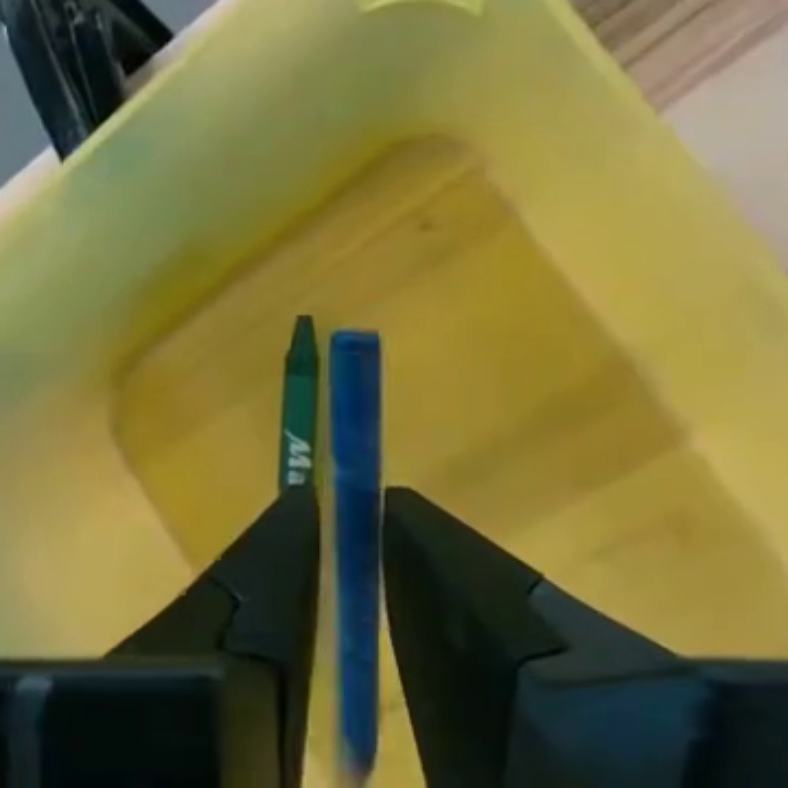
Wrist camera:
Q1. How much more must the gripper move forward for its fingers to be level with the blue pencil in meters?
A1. 0.007 meters.

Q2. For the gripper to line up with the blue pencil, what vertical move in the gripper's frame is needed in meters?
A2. Up: 0.018 meters.

